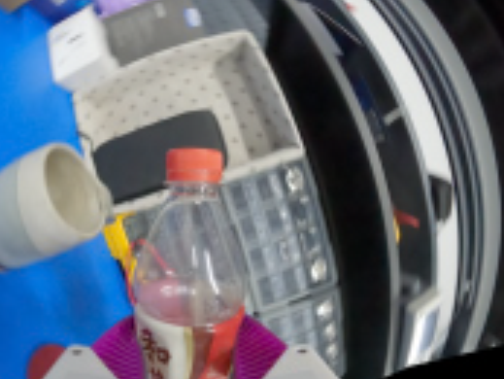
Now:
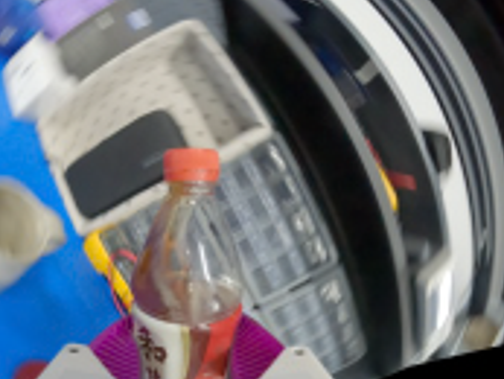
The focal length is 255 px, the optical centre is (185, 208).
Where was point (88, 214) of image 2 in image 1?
[114, 198]
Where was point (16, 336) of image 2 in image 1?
[34, 315]
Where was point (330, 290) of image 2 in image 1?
[325, 308]
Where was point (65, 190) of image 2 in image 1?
[93, 170]
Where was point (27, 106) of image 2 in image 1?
[68, 76]
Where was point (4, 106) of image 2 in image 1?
[46, 70]
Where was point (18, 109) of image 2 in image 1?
[59, 76]
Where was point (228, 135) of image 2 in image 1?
[261, 148]
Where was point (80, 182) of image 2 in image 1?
[108, 164]
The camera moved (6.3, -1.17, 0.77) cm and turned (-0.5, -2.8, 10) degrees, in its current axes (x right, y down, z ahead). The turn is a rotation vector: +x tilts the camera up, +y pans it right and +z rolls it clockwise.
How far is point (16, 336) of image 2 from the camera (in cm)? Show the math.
In image 1: (34, 315)
Lens distortion: too large to triangulate
Depth: about 19.5 cm
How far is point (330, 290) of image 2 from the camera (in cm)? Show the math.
In image 1: (325, 308)
Lens distortion: too large to triangulate
Depth: about 43.1 cm
